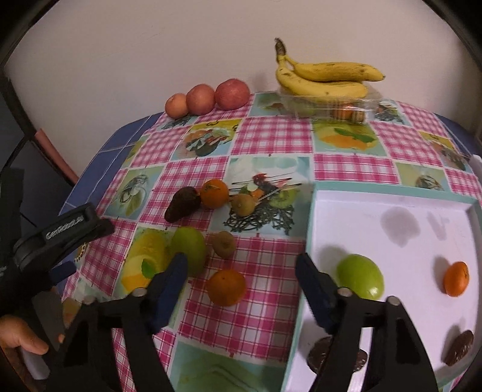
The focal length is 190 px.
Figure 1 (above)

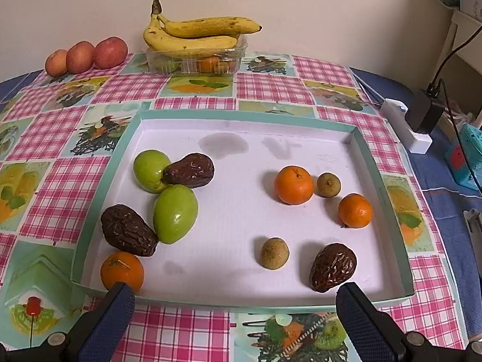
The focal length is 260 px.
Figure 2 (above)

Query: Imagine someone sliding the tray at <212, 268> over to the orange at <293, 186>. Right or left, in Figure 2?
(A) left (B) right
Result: B
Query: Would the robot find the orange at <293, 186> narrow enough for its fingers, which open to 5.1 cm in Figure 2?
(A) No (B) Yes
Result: B
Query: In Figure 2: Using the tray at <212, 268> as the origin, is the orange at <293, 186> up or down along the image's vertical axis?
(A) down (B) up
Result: B
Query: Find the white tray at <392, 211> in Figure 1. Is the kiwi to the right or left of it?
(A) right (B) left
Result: B
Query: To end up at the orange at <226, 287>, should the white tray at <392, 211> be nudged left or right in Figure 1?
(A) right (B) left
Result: B
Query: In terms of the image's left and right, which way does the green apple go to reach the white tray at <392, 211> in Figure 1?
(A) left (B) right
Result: B
